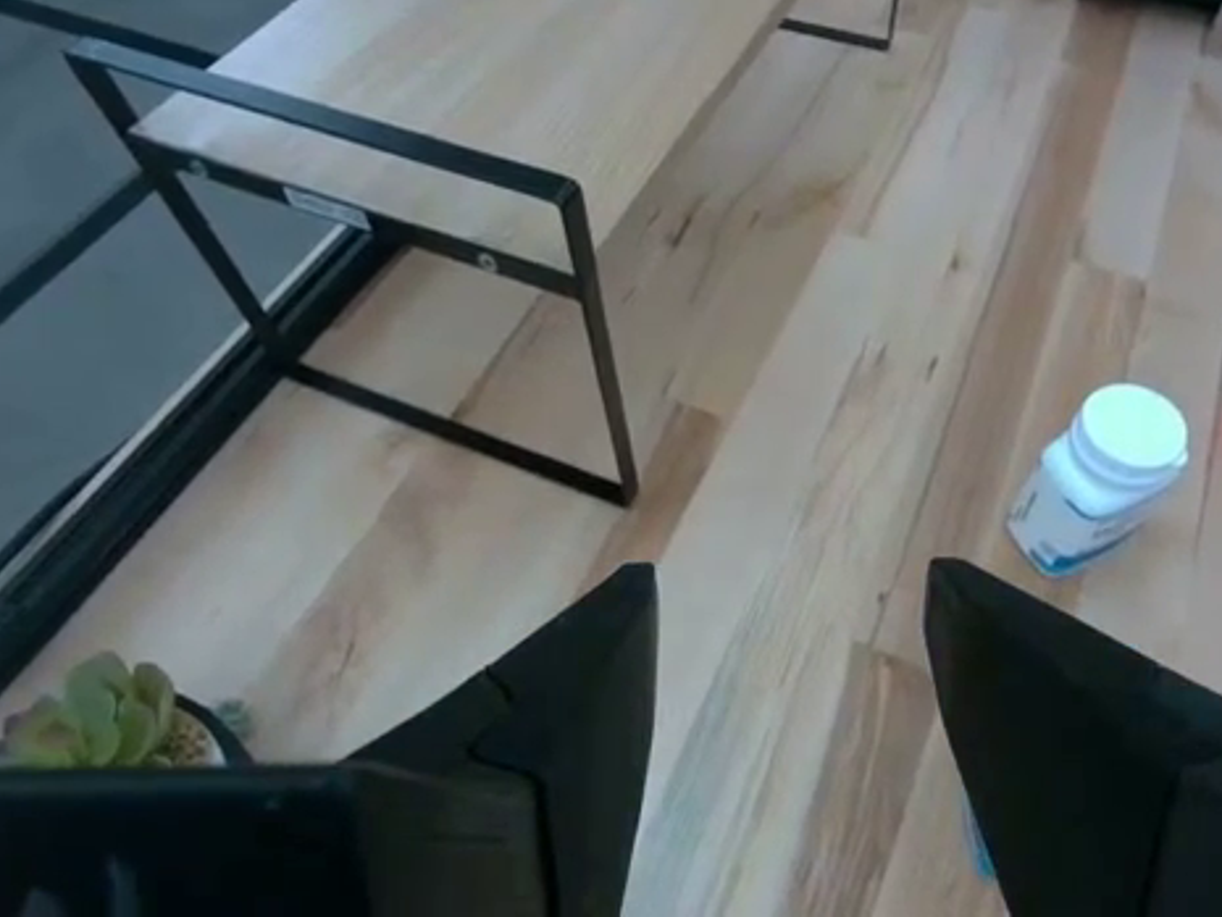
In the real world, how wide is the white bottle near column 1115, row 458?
Approx. 4.5 centimeters
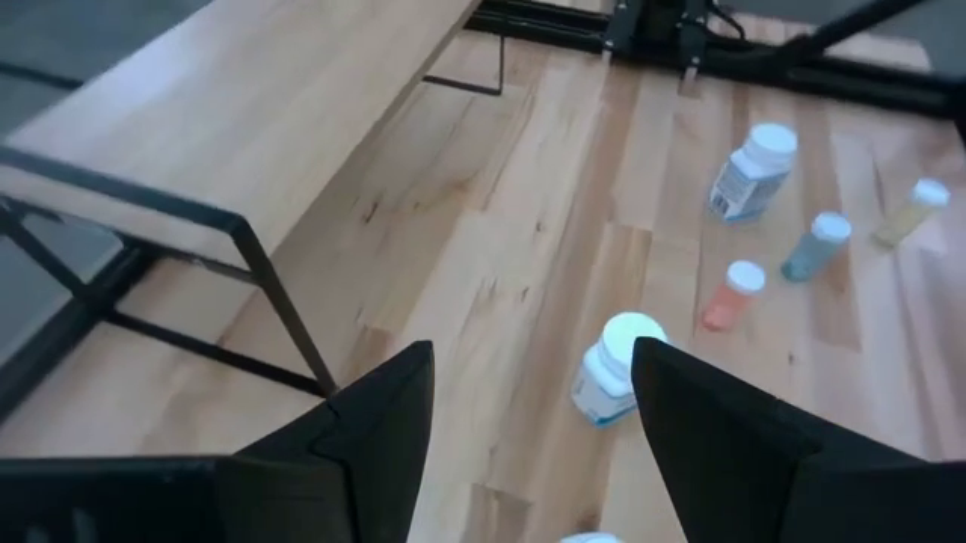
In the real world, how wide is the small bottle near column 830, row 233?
Approx. 3.0 centimeters
